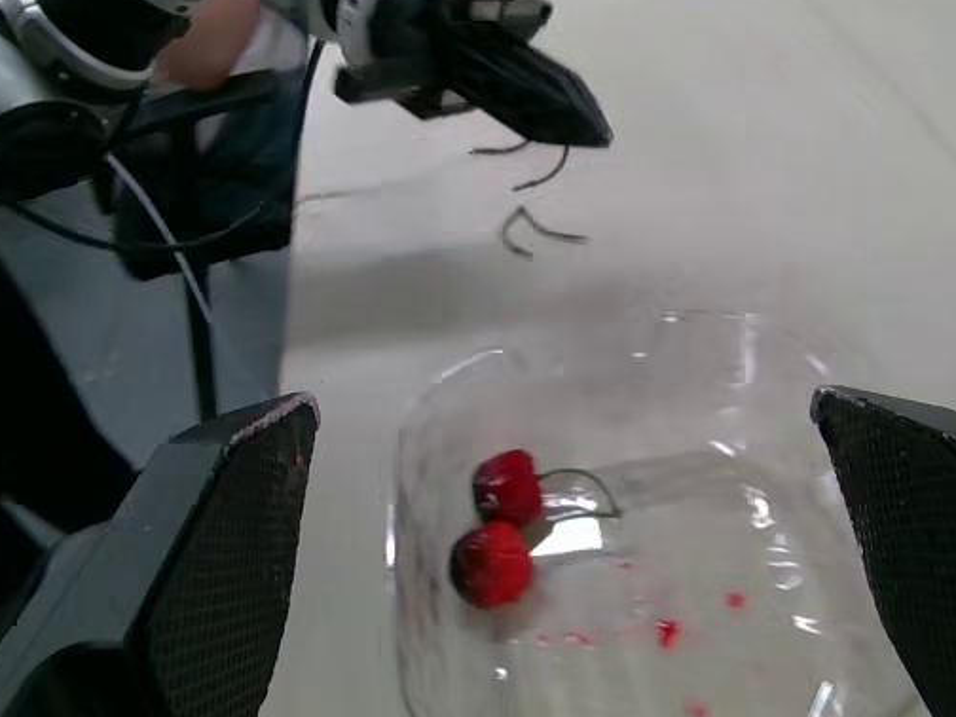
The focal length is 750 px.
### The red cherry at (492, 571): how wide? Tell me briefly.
It's about 3.1 cm across.

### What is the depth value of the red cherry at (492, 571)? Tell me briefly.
About 28.4 cm from the camera.

